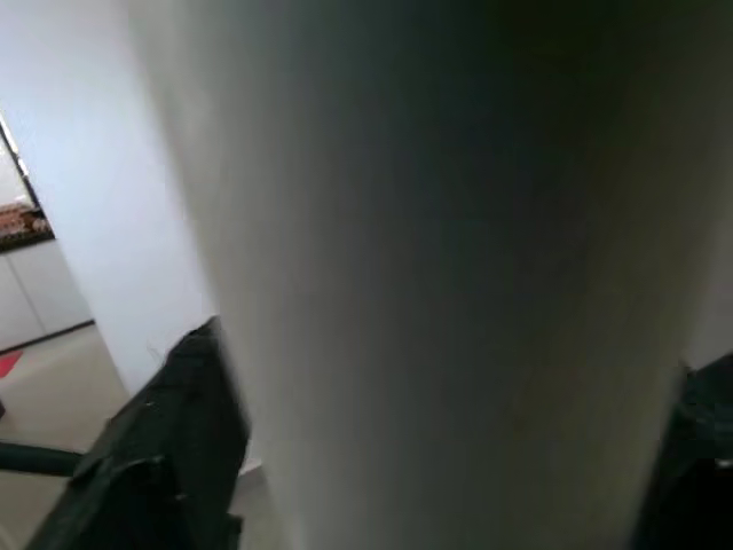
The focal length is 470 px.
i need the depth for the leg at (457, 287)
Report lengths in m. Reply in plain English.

The leg at (457, 287) appears at a camera distance of 0.050 m.

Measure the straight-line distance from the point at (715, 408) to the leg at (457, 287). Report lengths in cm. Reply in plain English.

The segment joining the point at (715, 408) and the leg at (457, 287) has a length of 4.4 cm.

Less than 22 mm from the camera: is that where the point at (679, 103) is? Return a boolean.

False

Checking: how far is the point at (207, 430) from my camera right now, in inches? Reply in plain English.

The camera sees the point at (207, 430) at a depth of 2.7 in.

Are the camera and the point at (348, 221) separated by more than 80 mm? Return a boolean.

False

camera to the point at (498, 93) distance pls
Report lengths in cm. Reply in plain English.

The point at (498, 93) sits 4.6 cm from the camera.

